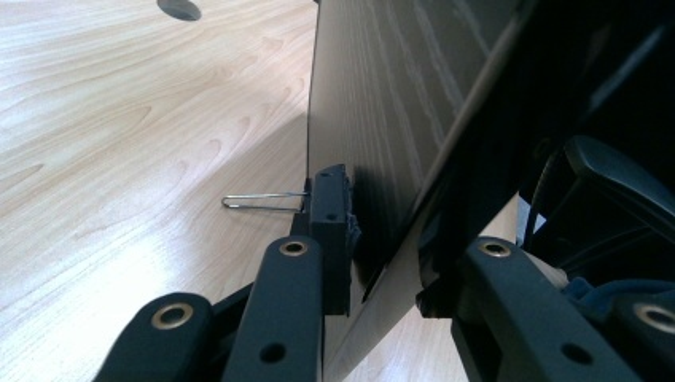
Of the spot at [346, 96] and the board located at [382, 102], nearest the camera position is the board located at [382, 102].
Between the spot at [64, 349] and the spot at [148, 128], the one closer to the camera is the spot at [64, 349].
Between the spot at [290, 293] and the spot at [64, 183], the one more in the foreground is the spot at [290, 293].
